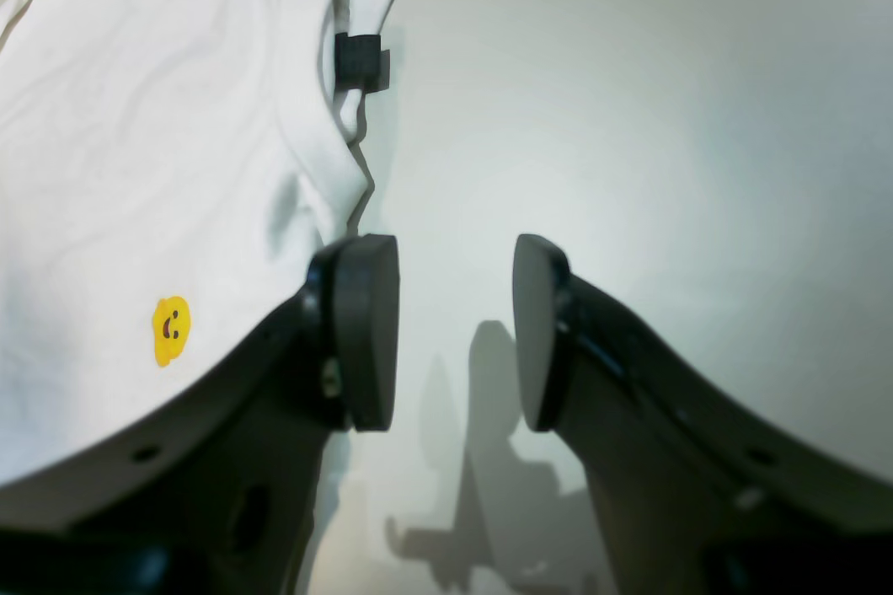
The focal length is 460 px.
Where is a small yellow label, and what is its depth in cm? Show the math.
Location: (173, 311)
Edge pixels: (169, 298), (174, 357)
Size in the image = sqrt((174 - 169)^2 + (357 - 298)^2) = 59 px
Actual size ≈ 2.9 cm
Depth = focal length * actual size / size in the image = 460 * 2.9 / 59 = 22.6 cm
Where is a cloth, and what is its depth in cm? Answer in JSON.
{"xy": [154, 179], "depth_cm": 23.7}
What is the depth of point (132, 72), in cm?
24.7
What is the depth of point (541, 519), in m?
0.178
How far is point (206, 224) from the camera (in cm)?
22.5
